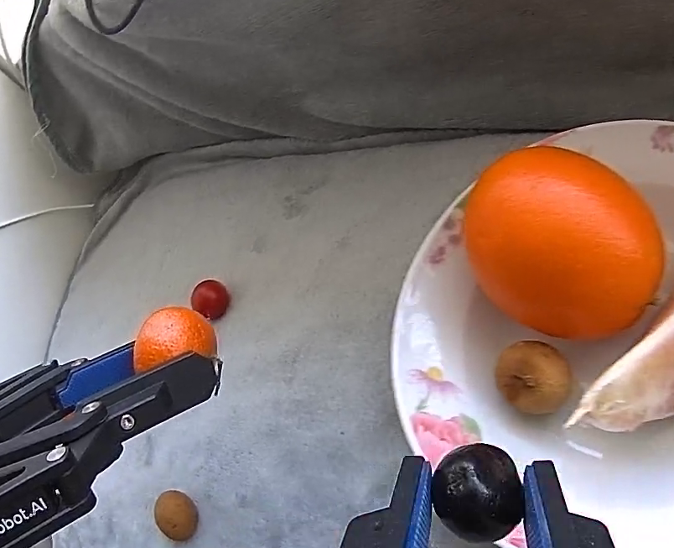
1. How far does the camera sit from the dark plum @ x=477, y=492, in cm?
Approx. 10.4 cm
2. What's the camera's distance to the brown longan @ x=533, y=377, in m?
Approx. 0.163 m
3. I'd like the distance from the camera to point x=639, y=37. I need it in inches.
Approx. 7.0 in
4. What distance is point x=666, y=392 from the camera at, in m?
Approx. 0.132 m
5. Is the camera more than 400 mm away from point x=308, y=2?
No
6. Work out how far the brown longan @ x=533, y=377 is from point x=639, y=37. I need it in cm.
Approx. 15.2 cm
